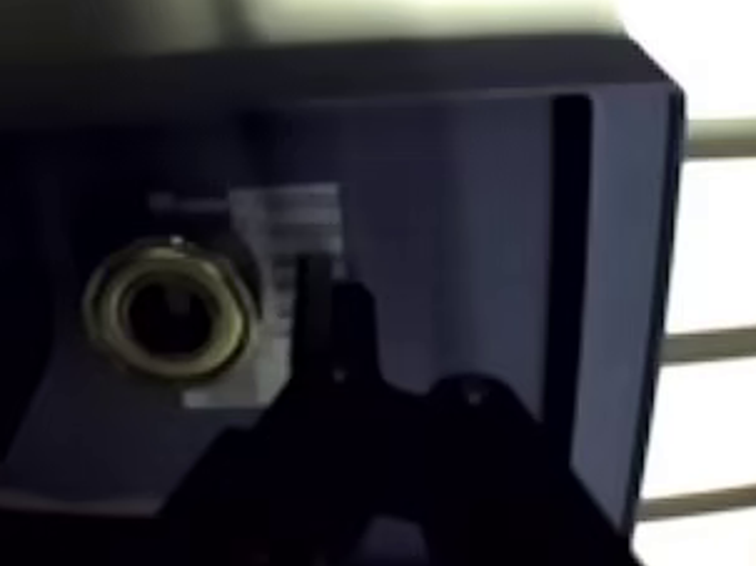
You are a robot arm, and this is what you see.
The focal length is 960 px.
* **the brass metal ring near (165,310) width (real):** 3.2 cm
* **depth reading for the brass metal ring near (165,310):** 18.1 cm
